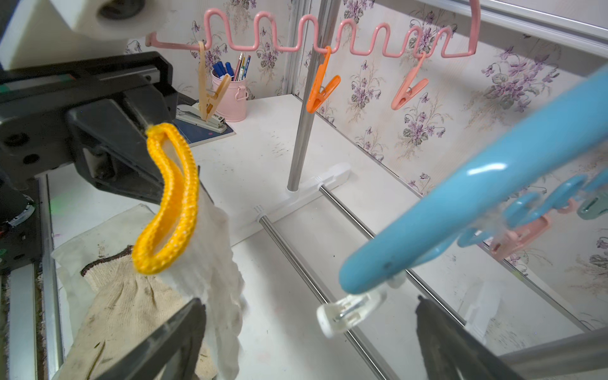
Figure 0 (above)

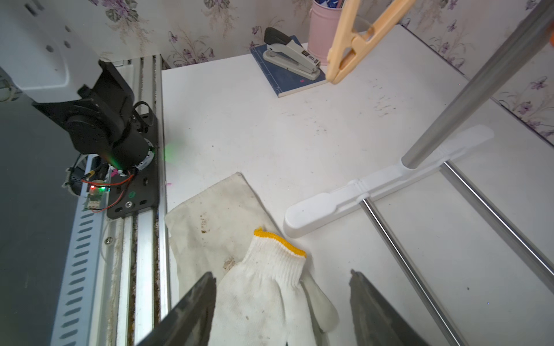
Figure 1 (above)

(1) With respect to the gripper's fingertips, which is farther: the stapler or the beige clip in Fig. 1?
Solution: the stapler
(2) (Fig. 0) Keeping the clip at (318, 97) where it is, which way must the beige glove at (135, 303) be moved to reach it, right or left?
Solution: right
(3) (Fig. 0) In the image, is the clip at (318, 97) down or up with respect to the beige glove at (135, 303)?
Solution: up
